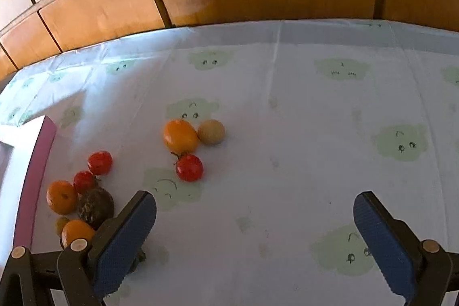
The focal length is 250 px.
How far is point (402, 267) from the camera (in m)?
0.059
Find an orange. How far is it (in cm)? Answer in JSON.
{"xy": [61, 192], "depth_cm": 19.6}
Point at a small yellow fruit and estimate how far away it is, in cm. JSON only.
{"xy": [211, 132], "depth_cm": 23.8}
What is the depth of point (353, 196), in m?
0.195
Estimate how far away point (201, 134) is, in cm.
24.0
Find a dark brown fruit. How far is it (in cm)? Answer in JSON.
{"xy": [97, 201], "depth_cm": 19.5}
